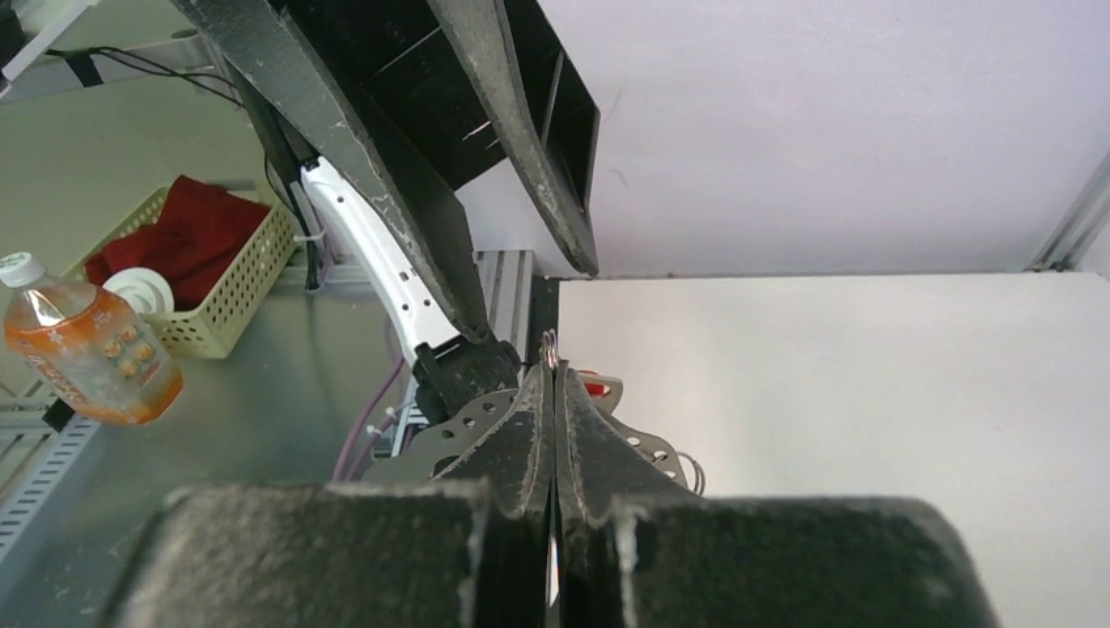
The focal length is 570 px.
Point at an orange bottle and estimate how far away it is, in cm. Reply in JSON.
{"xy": [85, 347], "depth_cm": 52.0}
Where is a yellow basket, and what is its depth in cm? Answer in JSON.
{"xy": [242, 281], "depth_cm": 69.1}
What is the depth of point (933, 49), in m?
0.605
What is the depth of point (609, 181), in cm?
72.4
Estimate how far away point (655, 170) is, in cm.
71.0
